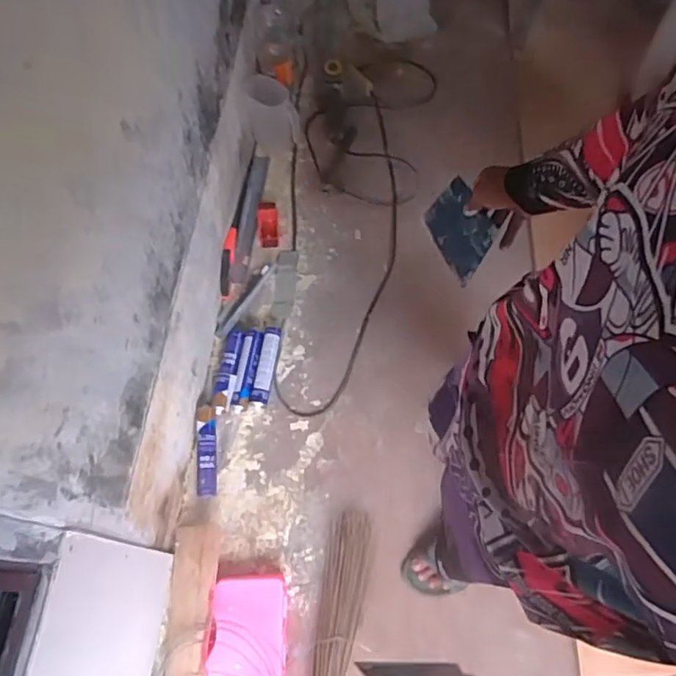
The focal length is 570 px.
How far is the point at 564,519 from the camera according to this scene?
342mm

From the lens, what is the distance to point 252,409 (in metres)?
1.45

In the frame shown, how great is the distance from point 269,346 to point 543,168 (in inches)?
39.22

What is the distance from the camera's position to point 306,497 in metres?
1.37

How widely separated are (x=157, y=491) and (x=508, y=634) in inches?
31.32

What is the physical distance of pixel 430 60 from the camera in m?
2.11

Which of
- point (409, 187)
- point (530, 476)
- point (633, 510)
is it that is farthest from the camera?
point (409, 187)

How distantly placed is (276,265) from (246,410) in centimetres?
43.5

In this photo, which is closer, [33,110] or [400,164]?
[33,110]

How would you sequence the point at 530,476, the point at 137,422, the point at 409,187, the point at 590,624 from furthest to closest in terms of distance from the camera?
the point at 409,187
the point at 137,422
the point at 590,624
the point at 530,476

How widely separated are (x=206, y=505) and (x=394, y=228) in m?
0.94

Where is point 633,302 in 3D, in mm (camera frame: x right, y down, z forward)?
(146, -18, 282)

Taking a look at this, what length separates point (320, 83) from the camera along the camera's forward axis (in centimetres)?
196.3

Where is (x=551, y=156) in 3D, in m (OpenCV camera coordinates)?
(0.235, -0.200, 0.627)

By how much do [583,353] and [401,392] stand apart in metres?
1.16

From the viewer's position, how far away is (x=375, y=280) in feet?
5.37

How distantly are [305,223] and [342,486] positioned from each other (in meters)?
0.79

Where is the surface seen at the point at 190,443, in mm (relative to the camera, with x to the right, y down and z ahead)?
(-355, 254, 1371)

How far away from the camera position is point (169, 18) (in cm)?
111.1

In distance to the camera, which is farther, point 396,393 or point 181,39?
point 396,393

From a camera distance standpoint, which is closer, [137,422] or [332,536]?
[137,422]

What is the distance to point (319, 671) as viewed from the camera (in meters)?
1.16

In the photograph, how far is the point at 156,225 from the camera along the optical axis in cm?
108.7
